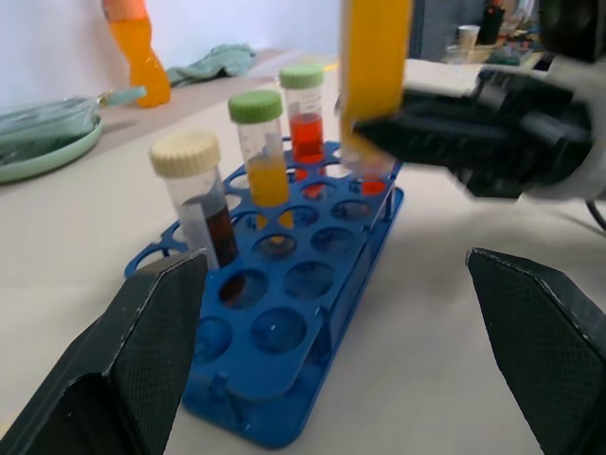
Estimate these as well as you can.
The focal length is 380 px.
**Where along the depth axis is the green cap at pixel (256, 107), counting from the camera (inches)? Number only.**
9

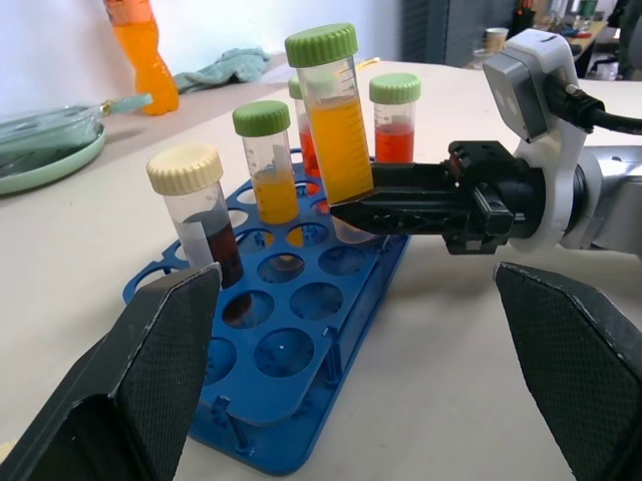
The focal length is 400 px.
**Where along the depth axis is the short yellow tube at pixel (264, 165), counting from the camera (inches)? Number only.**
10

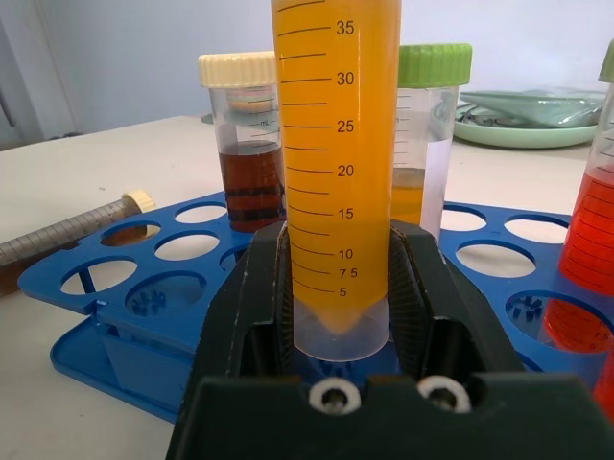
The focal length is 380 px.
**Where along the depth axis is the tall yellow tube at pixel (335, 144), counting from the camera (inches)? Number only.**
3

